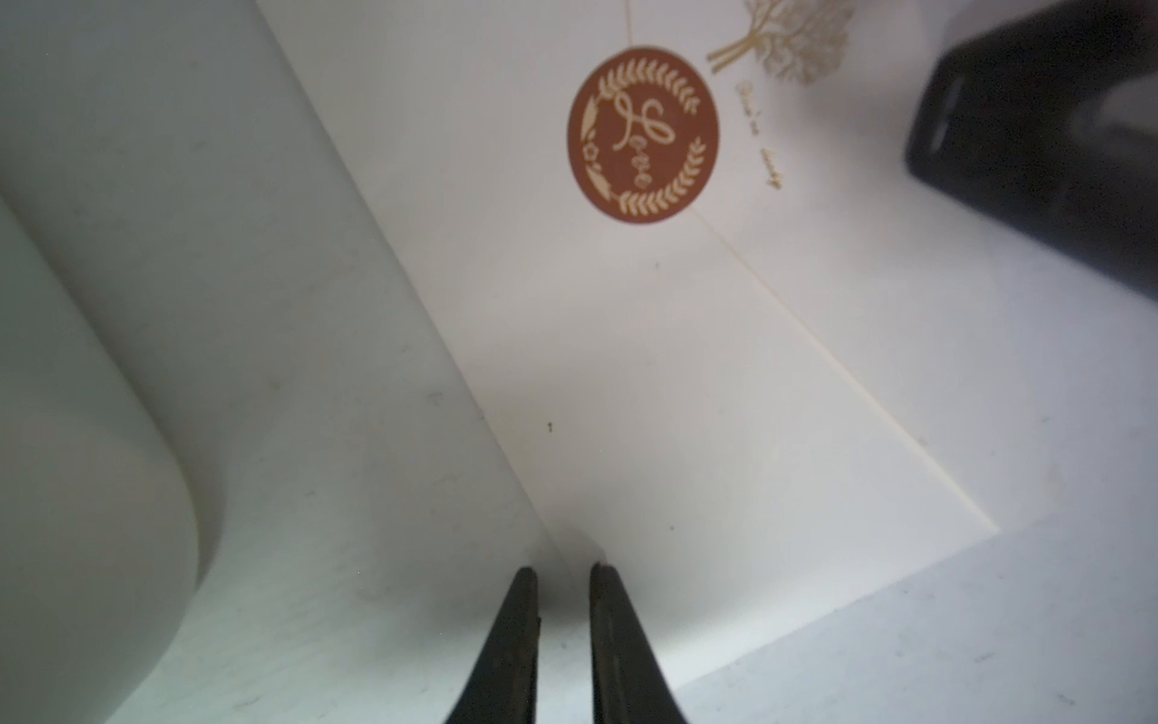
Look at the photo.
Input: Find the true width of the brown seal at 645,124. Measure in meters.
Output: Probably around 0.028 meters.
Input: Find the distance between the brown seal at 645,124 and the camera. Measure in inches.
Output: Depth: 3.0 inches.
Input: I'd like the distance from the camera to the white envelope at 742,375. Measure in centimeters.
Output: Depth: 8.4 centimeters.
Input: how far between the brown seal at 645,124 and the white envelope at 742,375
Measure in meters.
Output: Roughly 0.050 meters.
